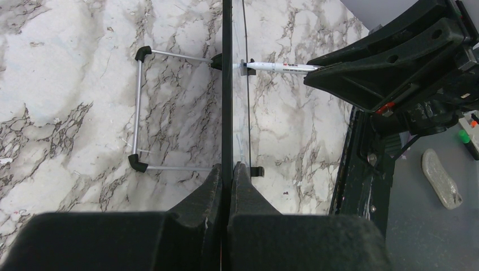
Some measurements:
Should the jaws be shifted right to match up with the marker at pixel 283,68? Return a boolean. true
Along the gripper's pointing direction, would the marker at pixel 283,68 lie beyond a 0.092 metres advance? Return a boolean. true
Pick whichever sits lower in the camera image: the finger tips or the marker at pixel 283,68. the finger tips
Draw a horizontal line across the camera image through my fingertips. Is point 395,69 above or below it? above
